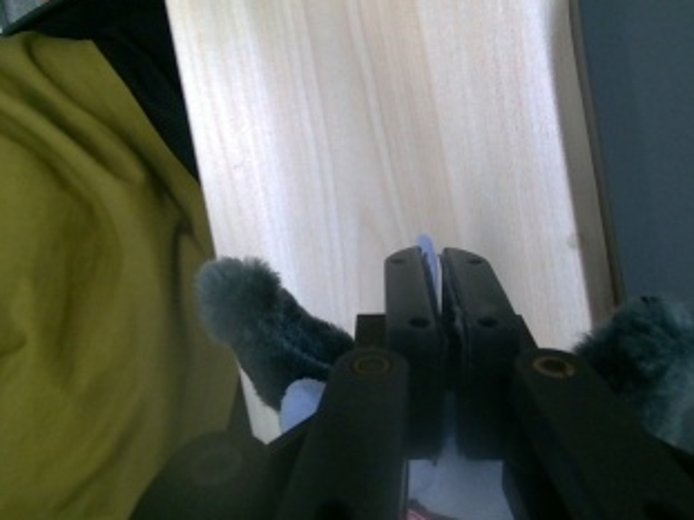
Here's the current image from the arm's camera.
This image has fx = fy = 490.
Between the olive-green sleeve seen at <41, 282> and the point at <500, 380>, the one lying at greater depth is the olive-green sleeve seen at <41, 282>.
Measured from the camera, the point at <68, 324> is 11 inches away.
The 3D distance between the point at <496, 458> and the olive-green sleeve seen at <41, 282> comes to 11 inches.
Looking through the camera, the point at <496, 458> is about 3 inches away.
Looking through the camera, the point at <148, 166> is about 12 inches away.
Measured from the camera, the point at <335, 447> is 2 inches away.
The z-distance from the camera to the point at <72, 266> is 11 inches.
